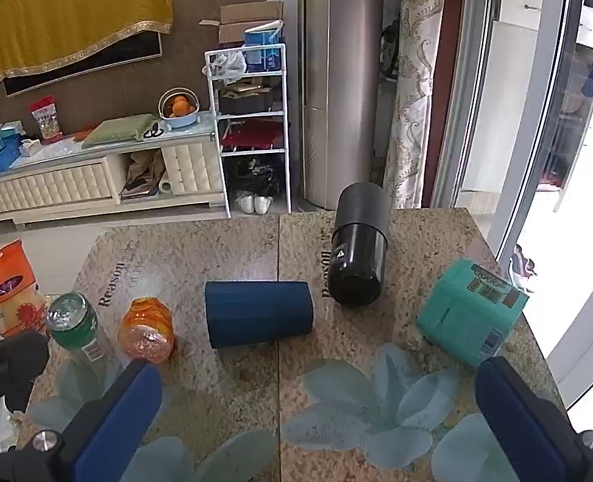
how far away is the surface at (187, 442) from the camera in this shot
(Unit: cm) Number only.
33.0
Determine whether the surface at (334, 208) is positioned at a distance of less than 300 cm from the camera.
Yes
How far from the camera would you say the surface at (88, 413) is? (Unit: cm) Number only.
7.8
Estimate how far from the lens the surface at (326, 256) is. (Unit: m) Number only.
0.532
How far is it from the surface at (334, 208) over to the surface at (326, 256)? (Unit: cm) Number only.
132.1
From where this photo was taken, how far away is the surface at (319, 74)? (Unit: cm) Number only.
145.3
